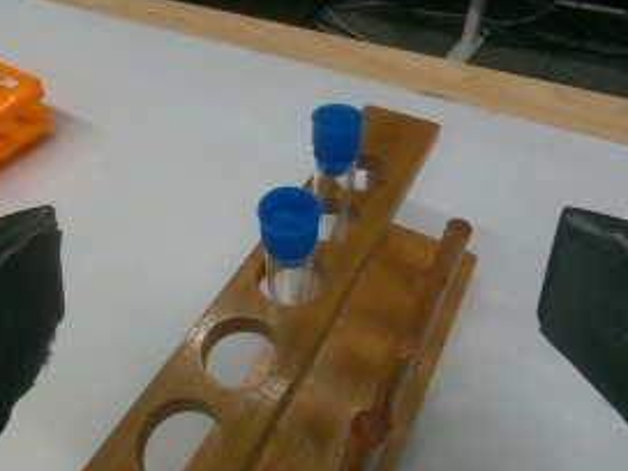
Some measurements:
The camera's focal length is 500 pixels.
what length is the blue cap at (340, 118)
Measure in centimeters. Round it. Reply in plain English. The length of the blue cap at (340, 118) is about 2 cm.
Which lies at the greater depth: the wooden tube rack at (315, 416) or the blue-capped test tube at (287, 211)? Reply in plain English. Given the wooden tube rack at (315, 416) and the blue-capped test tube at (287, 211), the farther one from the lens is the wooden tube rack.
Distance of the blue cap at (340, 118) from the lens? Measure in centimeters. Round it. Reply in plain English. The estimated depth of the blue cap at (340, 118) from the camera is 16 cm.
